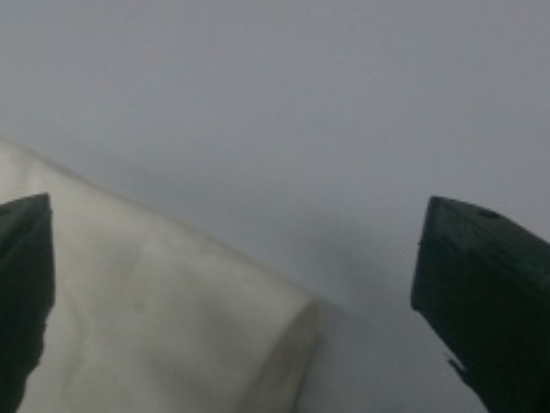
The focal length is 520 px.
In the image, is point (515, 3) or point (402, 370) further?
point (515, 3)

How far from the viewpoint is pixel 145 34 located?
0.632ft

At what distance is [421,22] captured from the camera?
20.2cm

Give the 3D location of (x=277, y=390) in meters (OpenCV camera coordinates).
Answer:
(0.000, 0.044, 0.127)

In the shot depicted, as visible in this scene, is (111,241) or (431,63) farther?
(431,63)

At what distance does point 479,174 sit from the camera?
0.17 m

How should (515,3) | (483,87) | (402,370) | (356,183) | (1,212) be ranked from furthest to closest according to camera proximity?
(515,3) > (483,87) > (356,183) > (402,370) > (1,212)

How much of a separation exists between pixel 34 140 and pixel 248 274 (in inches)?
3.52

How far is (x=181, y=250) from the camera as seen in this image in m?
0.14

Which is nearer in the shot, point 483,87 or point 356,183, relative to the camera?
point 356,183

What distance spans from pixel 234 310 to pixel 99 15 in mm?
137

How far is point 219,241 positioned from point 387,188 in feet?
0.18

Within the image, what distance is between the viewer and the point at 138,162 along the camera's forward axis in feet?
0.53

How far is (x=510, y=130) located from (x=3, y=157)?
0.16m

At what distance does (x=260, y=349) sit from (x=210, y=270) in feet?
0.08

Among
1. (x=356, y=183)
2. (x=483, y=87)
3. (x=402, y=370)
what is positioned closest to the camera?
(x=402, y=370)

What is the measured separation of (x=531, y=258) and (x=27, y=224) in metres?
0.08

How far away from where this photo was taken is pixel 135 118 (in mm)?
171

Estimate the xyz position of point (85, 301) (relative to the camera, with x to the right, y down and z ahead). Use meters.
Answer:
(-0.052, 0.026, 0.136)

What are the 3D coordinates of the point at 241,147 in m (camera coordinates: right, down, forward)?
(-0.011, -0.019, 0.167)

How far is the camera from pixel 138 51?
0.19 m

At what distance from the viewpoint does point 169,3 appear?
203mm

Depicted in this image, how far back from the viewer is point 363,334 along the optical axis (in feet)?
0.46
